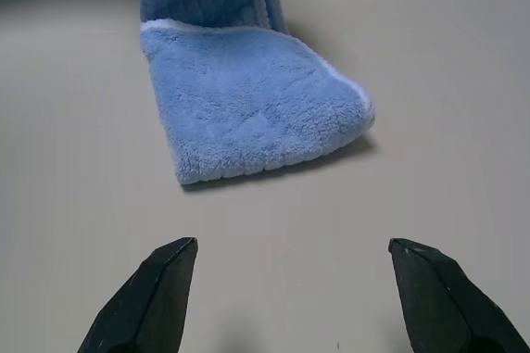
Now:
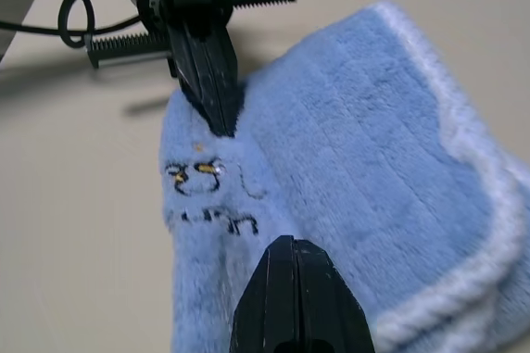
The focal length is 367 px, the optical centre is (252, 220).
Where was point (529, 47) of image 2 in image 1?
out of view
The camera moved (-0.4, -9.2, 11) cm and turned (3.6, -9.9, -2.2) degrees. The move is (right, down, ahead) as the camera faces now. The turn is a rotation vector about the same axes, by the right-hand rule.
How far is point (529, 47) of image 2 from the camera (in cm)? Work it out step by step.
Match in image 1: out of view, so can't triangulate
Estimated depth ≈ 26.3 cm
